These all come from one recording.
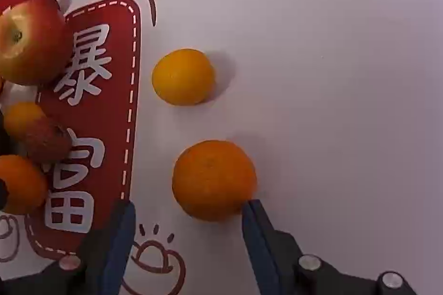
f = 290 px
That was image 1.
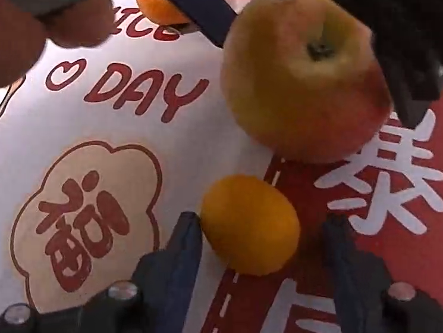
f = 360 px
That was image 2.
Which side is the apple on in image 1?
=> left
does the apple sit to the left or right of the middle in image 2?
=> right
